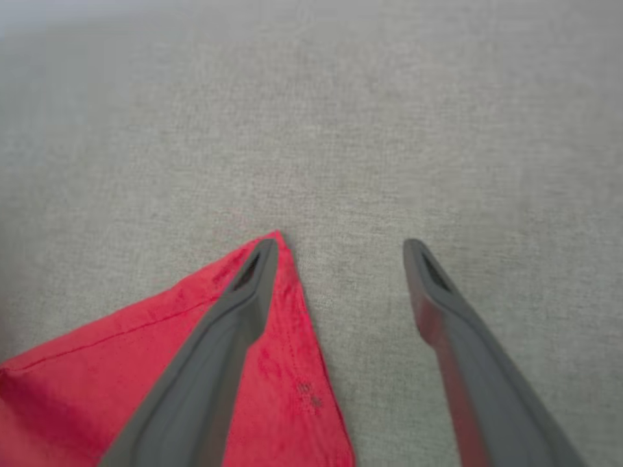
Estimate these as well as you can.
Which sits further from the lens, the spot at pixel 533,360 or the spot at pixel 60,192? The spot at pixel 60,192.
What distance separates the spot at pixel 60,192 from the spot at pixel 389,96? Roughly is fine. About 25 cm.
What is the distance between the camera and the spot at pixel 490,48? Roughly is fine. About 20 cm.
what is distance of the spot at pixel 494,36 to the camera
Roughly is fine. About 20 cm.
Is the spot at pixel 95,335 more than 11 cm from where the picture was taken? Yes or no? Yes.
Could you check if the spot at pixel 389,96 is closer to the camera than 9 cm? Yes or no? No.
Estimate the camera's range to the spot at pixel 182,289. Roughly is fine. About 19 cm.
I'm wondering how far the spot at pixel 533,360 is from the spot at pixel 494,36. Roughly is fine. About 20 cm.
